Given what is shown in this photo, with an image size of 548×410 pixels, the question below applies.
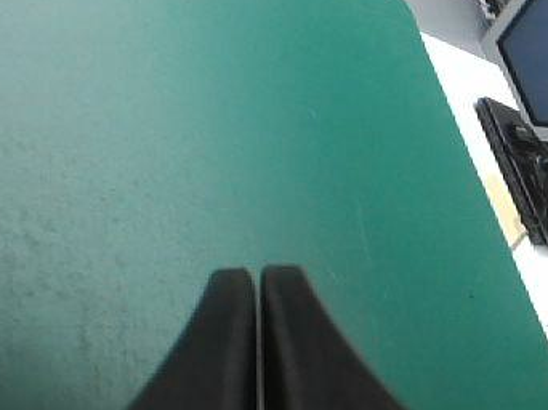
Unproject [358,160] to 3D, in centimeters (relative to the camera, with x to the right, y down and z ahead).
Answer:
(7.8, -4.1, 73.2)

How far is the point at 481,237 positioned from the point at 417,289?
0.199 m

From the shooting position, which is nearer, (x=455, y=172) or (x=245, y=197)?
(x=245, y=197)

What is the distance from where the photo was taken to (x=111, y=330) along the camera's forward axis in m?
0.426

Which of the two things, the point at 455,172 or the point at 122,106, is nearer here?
the point at 122,106

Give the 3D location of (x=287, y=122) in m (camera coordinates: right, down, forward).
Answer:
(0.011, -0.069, 0.657)

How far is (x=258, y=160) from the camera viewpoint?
0.599m

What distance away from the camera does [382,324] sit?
2.124 ft

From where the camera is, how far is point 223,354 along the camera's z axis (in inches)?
3.62

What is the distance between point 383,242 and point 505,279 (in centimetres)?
25.1

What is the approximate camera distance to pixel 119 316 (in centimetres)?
43.3

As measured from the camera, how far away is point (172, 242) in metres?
0.488

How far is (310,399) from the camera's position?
83mm

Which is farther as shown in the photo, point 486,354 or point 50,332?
point 486,354

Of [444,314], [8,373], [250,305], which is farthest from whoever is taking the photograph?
[444,314]

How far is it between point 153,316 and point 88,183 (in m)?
0.083

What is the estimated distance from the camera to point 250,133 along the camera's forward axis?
23.86 inches

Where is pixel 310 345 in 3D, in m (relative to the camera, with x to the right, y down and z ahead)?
(0.004, 0.016, 0.094)

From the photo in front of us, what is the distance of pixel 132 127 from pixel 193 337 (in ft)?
1.370

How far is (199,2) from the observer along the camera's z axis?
62.3cm

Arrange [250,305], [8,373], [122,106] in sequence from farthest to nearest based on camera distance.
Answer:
[122,106] > [8,373] > [250,305]

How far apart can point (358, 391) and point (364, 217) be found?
616mm

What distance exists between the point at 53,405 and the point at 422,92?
25.77 inches
